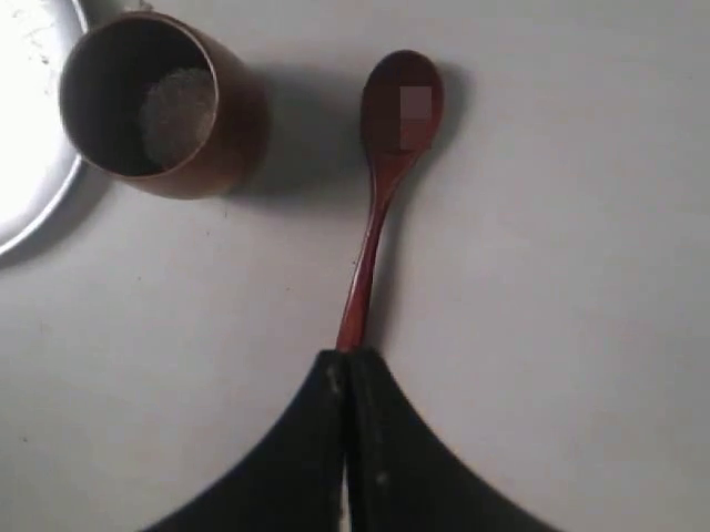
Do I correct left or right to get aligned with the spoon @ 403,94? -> Should be right.
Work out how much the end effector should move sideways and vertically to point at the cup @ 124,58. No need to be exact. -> Adjust 96 millimeters to the left and 64 millimeters up.
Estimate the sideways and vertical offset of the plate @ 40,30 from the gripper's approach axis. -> Aligning the claw with the plate @ 40,30 in the gripper's frame takes 166 millimeters to the left and 76 millimeters up.
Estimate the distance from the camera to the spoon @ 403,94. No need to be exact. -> Looks like 270 millimeters.
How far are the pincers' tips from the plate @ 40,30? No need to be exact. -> 287 millimeters in a straight line.
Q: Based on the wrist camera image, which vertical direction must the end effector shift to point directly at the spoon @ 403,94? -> The answer is up.
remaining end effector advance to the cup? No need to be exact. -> Something like 150 millimeters.
